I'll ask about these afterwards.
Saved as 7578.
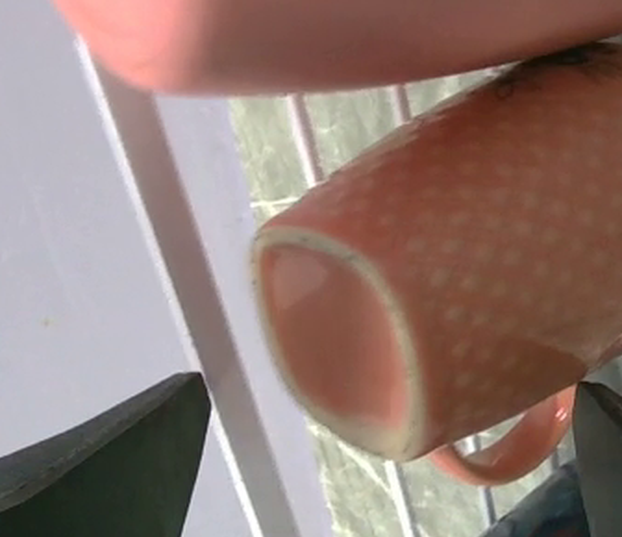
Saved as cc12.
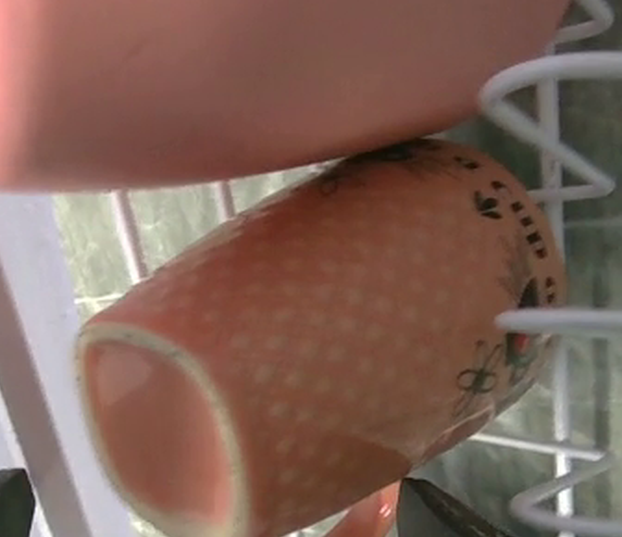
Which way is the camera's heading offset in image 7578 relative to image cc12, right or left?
left
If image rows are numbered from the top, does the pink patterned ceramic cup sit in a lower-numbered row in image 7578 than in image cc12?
yes
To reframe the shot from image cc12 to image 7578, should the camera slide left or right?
left
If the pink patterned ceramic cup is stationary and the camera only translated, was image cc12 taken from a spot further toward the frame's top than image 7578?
yes
